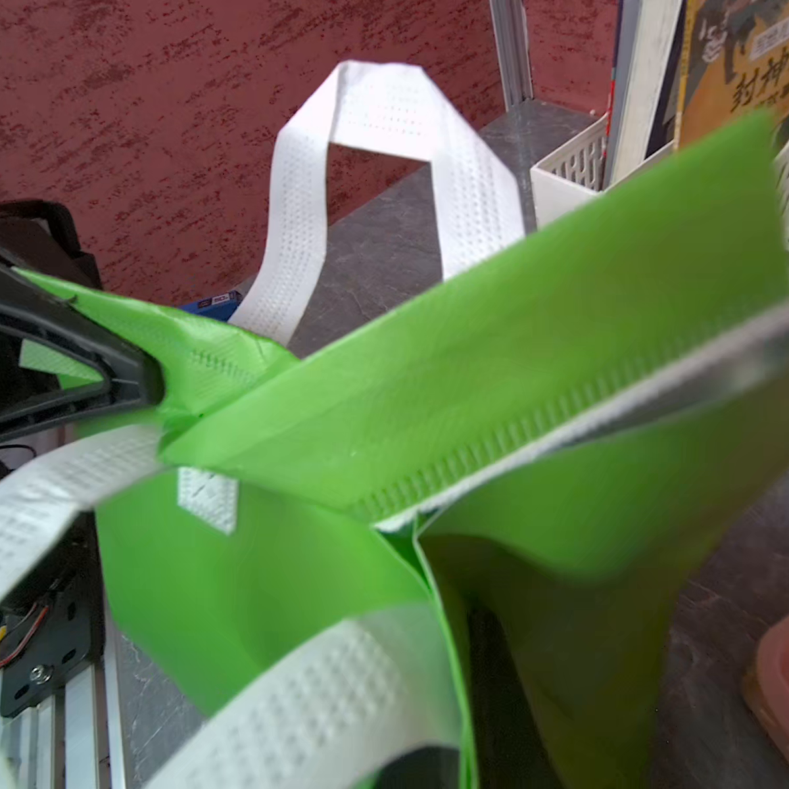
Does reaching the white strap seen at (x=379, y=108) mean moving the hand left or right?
left
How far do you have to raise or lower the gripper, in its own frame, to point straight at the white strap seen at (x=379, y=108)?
up: 0.100 m
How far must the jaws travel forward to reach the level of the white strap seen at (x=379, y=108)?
0.112 m
